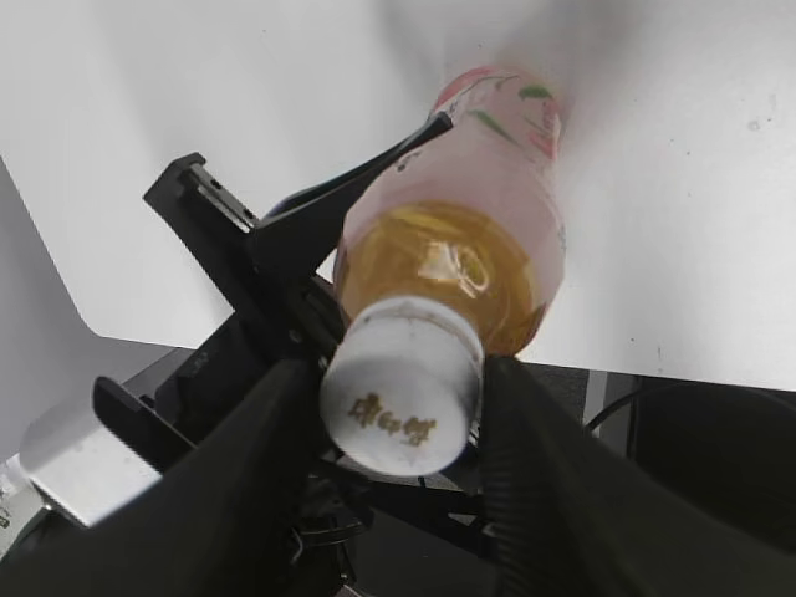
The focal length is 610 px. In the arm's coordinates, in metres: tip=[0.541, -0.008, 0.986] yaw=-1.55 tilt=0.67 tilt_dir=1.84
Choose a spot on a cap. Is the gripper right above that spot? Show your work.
Cap: pixel (402, 396)
Where the gripper would land: (394, 403)
Gap right in the image ~ 0.006 m
Gap up in the image ~ 0.010 m
Image right, in the arm's axes = (cos(yaw), sin(yaw)) = (cos(-1.55), sin(-1.55)) = (0.021, -1.000)
Image up, in the arm's axes = (-sin(yaw), cos(yaw)) = (1.000, 0.021)
Move = gap right * image right + gap up * image up = 0.006 * (0.021, -1.000) + 0.010 * (1.000, 0.021) = (0.010, -0.006) m
Target = tip + move = (0.541, -0.008) + (0.010, -0.006) = (0.551, -0.014) m
Distance to move = sqrt(0.010**2 + (-0.006)**2) = 0.012 m
Lined up (within 0.02 m)? 0.012 < 0.02, so yes
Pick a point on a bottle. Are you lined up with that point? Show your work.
Bottle: pixel (478, 235)
Where the gripper would land: (394, 403)
Gap right in the image ~ -0.004 m
Gap up in the image ~ 0.021 m
Image right, in the arm's axes = (cos(yaw), sin(yaw)) = (cos(-1.55), sin(-1.55)) = (0.021, -1.000)
Image up, in the arm's axes = (-sin(yaw), cos(yaw)) = (1.000, 0.021)
Move = gap right * image right + gap up * image up = -0.004 * (0.021, -1.000) + 0.021 * (1.000, 0.021) = (0.021, 0.004) m
Target = tip + move = (0.541, -0.008) + (0.021, 0.004) = (0.562, -0.004) m
Distance to move = sqrt(0.021**2 + 0.004**2) = 0.021 m
Lined up (within 0.02 m)? 0.021 >= 0.02, so no
